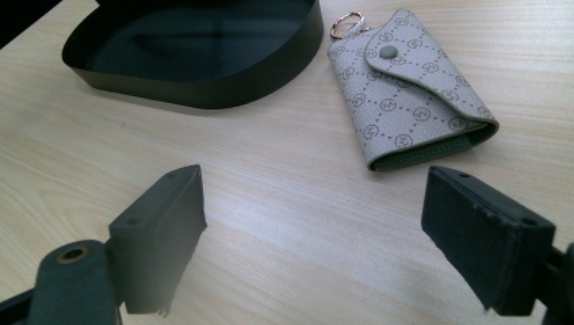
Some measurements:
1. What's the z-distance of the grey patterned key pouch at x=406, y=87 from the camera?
0.163 metres
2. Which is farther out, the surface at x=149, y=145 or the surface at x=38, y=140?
the surface at x=38, y=140
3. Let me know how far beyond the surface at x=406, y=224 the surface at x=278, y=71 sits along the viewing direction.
0.069 metres
